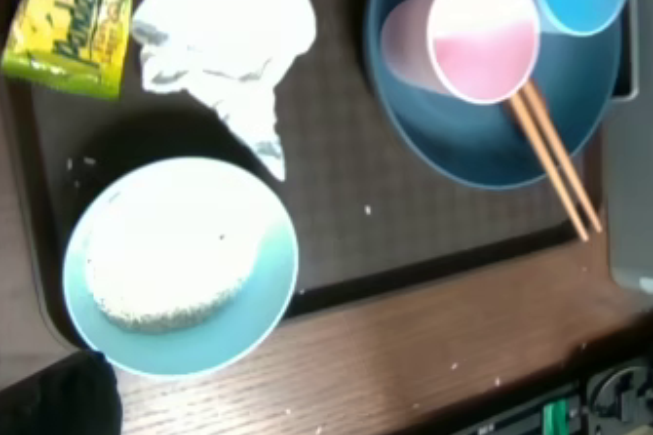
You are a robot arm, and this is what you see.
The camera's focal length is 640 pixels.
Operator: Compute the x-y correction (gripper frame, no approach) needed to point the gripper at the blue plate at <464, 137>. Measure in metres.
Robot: 0.039 m right, then 0.111 m down
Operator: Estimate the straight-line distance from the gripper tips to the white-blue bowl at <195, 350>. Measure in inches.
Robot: About 11.6 in
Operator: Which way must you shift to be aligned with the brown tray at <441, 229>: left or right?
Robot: Right
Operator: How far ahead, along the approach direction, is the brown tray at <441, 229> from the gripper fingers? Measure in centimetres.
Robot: About 32.3 cm
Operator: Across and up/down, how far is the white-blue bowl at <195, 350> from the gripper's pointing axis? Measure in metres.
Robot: 0.120 m left, then 0.177 m down
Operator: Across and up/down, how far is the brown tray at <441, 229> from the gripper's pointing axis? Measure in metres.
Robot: 0.023 m right, then 0.173 m down
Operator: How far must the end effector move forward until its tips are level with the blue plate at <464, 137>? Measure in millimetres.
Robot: About 349 mm
